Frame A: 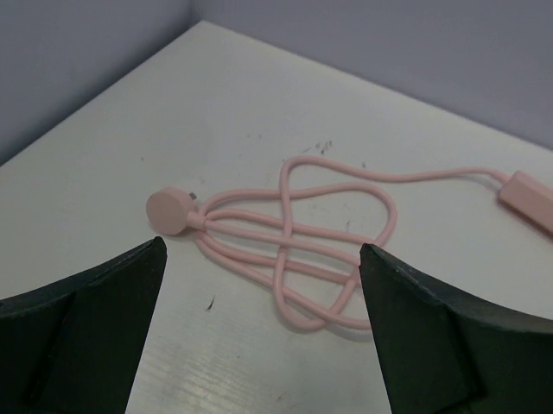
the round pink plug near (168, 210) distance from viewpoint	269 millimetres
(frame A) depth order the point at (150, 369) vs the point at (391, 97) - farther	the point at (391, 97)
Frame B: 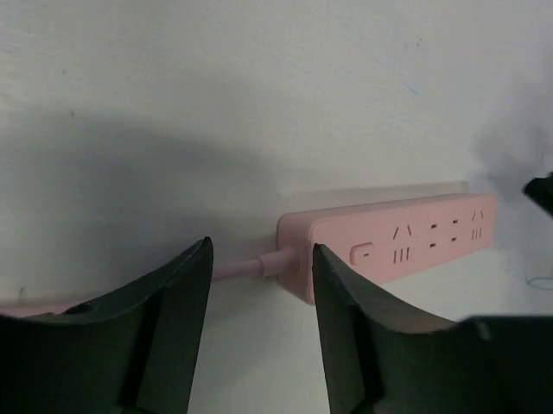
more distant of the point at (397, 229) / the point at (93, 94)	the point at (397, 229)
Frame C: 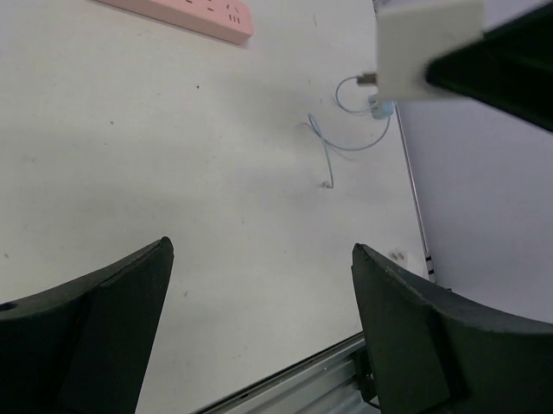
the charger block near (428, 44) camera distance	190 millimetres
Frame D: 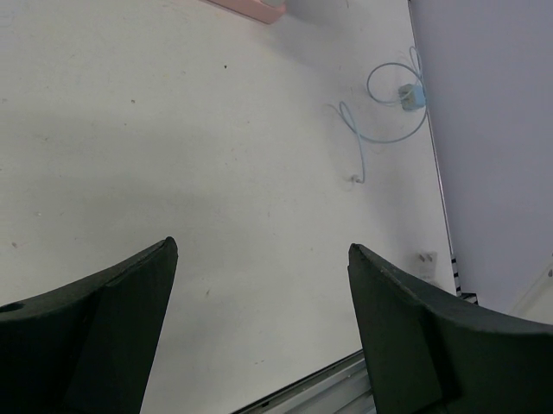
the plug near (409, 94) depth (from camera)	617 millimetres
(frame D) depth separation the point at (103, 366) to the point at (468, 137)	629 millimetres
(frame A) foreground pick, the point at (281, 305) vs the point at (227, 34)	the point at (281, 305)
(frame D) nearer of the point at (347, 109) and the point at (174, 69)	the point at (174, 69)
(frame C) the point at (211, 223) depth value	371 millimetres
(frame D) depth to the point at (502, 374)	53 millimetres
